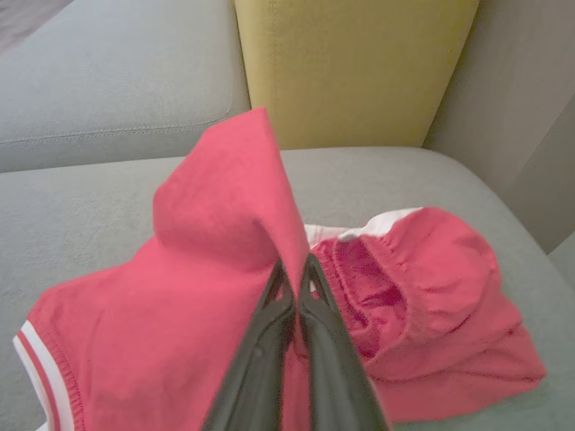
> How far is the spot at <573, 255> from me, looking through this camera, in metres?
0.453m
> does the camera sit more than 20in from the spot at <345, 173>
no
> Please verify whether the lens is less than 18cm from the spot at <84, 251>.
no
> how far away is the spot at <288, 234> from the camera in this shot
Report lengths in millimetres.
98mm
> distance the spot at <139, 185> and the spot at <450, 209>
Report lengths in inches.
13.9in
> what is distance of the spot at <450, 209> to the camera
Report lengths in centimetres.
32.8cm
